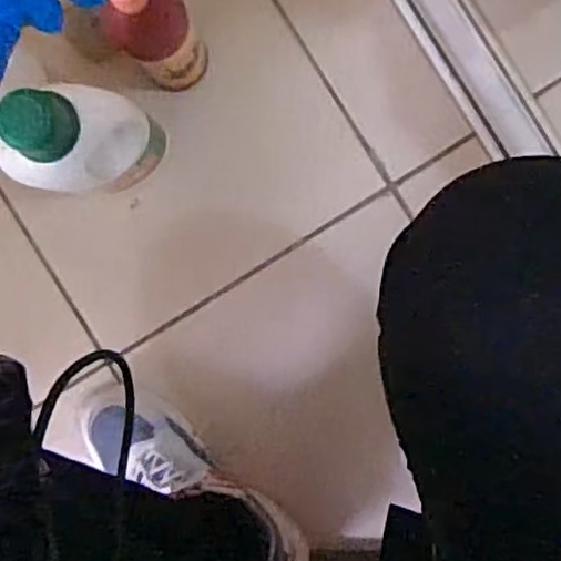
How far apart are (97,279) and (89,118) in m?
0.258

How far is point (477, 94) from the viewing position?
74.3 cm

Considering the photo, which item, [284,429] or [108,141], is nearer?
[108,141]

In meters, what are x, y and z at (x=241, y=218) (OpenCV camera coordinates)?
(-0.042, -0.064, 0.781)

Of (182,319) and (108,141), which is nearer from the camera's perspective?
(108,141)

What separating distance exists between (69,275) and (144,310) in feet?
0.283

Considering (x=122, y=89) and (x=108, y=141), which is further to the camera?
(x=122, y=89)

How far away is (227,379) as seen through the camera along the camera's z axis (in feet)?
2.556

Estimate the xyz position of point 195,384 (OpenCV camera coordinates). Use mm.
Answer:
(-88, 107, 778)

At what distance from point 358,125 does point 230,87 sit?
0.134 metres

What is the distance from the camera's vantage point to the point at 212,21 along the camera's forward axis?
2.441 feet

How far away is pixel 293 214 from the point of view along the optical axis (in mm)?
773

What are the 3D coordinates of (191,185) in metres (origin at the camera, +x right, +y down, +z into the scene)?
(-0.093, -0.098, 0.775)

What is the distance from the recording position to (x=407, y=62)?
0.745m

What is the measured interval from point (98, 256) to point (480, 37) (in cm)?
44.1

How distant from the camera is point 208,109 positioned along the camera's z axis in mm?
757

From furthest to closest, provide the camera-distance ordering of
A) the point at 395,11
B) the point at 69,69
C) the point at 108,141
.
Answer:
the point at 395,11 > the point at 69,69 > the point at 108,141

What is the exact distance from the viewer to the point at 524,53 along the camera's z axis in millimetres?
749

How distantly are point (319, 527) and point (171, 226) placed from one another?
343 mm

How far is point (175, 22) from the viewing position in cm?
62.1

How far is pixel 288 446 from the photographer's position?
0.780m

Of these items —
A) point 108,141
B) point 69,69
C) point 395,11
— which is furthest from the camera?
point 395,11

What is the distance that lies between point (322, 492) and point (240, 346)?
0.170 m
